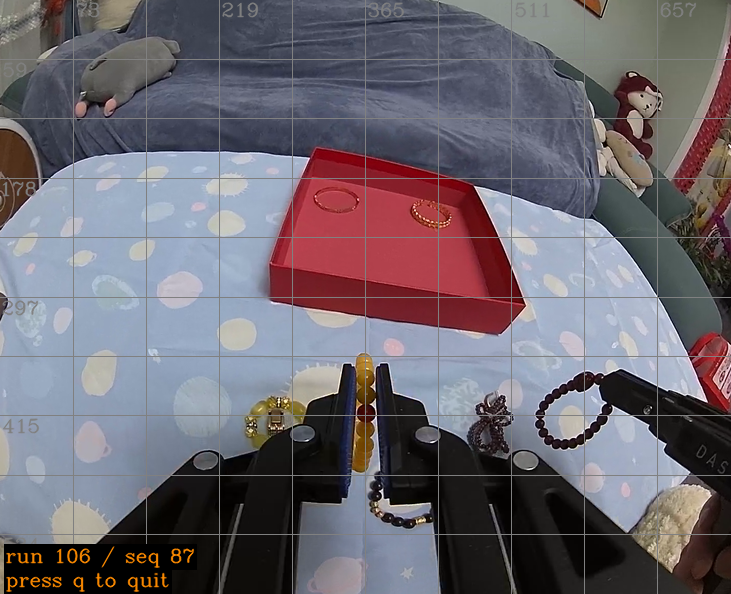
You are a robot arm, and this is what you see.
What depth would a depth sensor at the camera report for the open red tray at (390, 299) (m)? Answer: 0.276
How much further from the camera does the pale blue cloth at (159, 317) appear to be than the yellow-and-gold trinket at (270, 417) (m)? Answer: 0.033
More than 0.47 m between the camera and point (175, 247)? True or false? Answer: false
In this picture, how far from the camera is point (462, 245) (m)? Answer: 0.406
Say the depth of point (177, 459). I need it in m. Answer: 0.175
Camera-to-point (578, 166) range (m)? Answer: 1.048
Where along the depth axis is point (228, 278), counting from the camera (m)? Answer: 0.291
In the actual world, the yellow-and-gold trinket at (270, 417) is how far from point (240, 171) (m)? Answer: 0.363
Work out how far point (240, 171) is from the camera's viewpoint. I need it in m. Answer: 0.419
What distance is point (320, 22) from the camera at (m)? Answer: 0.875
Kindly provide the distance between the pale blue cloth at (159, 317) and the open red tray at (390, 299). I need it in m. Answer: 0.212
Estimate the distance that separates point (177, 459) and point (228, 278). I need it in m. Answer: 0.178
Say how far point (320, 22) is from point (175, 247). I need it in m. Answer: 1.167
